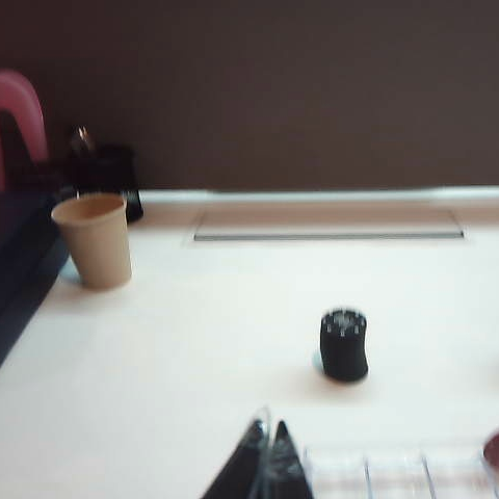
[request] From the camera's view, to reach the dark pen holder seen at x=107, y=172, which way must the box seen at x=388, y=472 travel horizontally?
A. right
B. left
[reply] B
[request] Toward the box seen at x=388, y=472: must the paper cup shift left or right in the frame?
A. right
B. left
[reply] A
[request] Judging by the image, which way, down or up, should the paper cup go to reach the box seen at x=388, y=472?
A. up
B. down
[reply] B
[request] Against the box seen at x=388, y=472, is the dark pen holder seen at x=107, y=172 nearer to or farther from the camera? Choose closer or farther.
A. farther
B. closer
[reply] A
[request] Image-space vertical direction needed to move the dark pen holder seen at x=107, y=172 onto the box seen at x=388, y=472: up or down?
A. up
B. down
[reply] B
